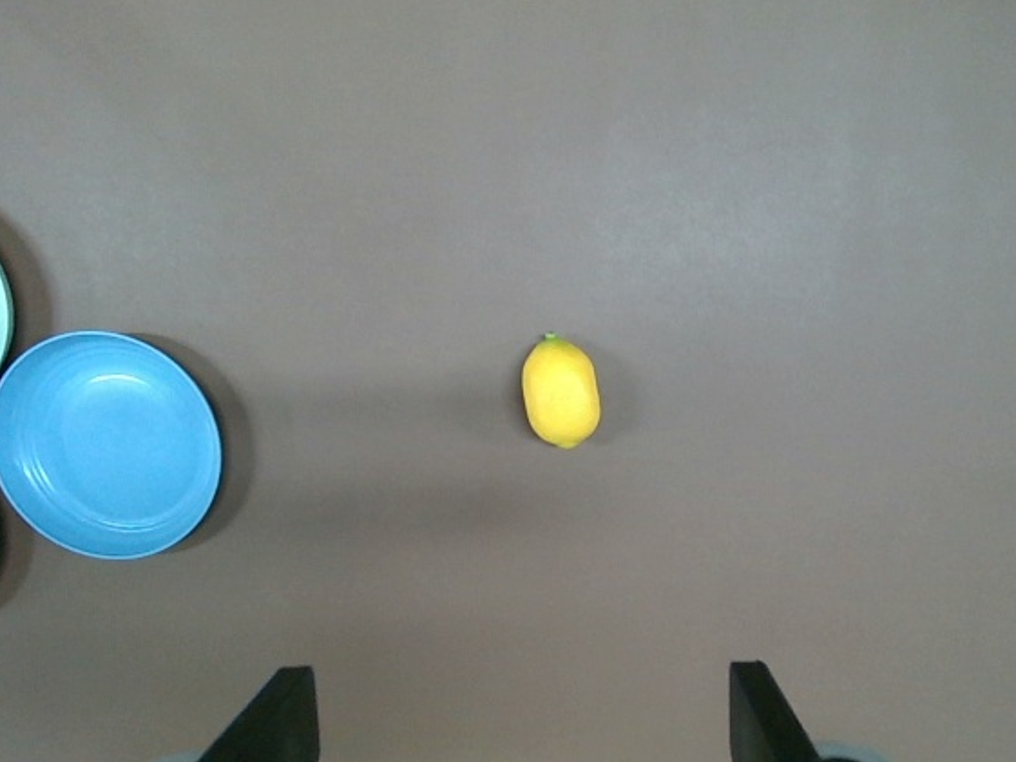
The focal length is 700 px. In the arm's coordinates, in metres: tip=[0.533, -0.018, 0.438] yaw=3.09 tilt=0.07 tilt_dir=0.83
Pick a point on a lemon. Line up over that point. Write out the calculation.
Lemon: at (560, 388)
Spot straight below the gripper: (572, 412)
Gap right in the picture ~ -0.009 m
Gap up in the picture ~ 0.020 m
Picture right, in the arm's axes = (cos(yaw), sin(yaw)) = (cos(3.09), sin(3.09)) = (-0.999, 0.052)
Picture up, in the arm's axes = (-sin(yaw), cos(yaw)) = (-0.052, -0.999)
Move = gap right * picture right + gap up * picture up = -0.009 * (-0.999, 0.052) + 0.020 * (-0.052, -0.999) = (0.008, -0.020) m
New position = tip + move = (0.533, -0.018) + (0.008, -0.020) = (0.541, -0.038) m
Length of the move = sqrt(0.008**2 + (-0.020)**2) = 0.022 m
Lined up before the move (within 0.02 m)? 0.022 >= 0.02, so no
